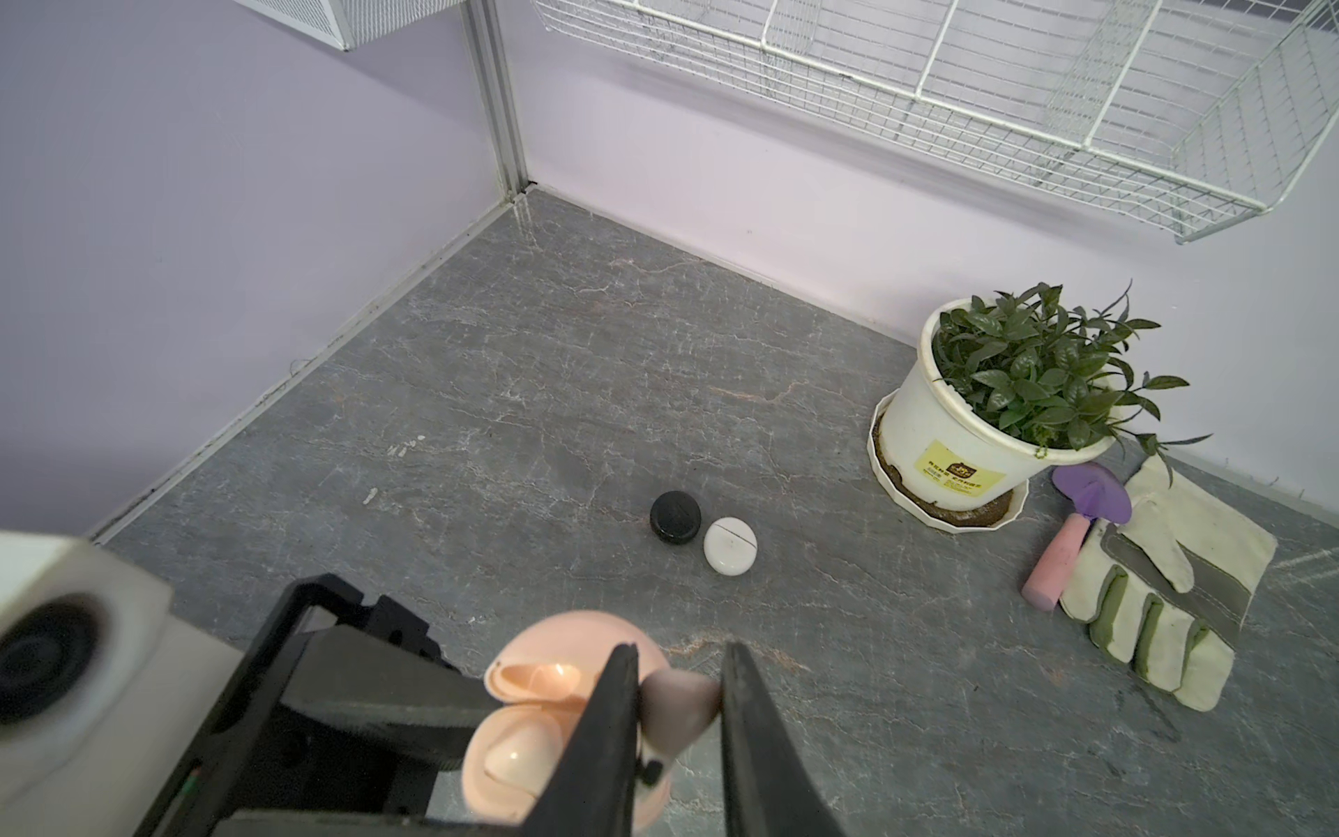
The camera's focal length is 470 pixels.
[INFO] the white puck at (732, 542) breadth (inches): 1.9
[INFO] depth at the black puck at (676, 515) (inches): 17.9
[INFO] the black puck at (676, 515) width, estimated (inches): 1.9
[INFO] range the work glove at (1160, 591) to the white puck at (732, 542) (inches): 16.3
